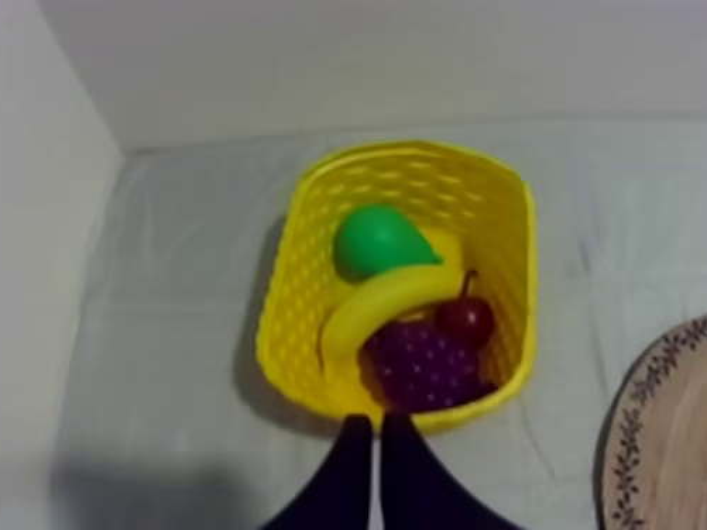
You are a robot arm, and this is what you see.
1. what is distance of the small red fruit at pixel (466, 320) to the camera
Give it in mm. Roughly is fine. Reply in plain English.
It's about 428 millimetres away.
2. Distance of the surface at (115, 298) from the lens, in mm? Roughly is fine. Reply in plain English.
The depth is 527 millimetres.
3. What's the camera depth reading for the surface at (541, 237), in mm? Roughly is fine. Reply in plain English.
It's 511 millimetres away.
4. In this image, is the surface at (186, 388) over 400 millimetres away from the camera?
Yes
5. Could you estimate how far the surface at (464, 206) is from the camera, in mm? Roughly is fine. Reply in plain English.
Its depth is about 479 millimetres.
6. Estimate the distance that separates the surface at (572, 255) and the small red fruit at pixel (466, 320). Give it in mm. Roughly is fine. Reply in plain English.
Roughly 149 millimetres in a straight line.
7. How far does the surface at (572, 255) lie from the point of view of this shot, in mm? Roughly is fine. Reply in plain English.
I'd estimate 497 millimetres.
